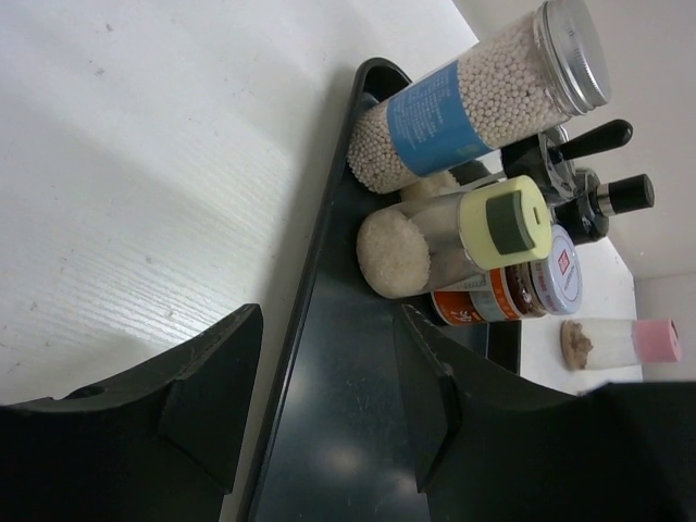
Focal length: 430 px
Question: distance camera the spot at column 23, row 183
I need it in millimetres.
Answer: From the lens, the spot at column 23, row 183 is about 160 millimetres away.

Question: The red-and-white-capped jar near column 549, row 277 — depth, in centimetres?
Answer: From the lens, the red-and-white-capped jar near column 549, row 277 is about 26 centimetres away.

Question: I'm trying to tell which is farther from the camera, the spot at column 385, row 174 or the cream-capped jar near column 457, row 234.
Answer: Depth comparison of the spot at column 385, row 174 and the cream-capped jar near column 457, row 234: the farther is the spot at column 385, row 174.

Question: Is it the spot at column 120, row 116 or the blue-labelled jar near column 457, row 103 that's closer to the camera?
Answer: Looking at the spot at column 120, row 116 and the blue-labelled jar near column 457, row 103, the camera sits closer to the spot at column 120, row 116.

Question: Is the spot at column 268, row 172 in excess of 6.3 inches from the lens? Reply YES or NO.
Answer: YES

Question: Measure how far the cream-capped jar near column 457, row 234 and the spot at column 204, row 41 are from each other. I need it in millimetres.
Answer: Straight-line distance, the cream-capped jar near column 457, row 234 to the spot at column 204, row 41: 174 millimetres.

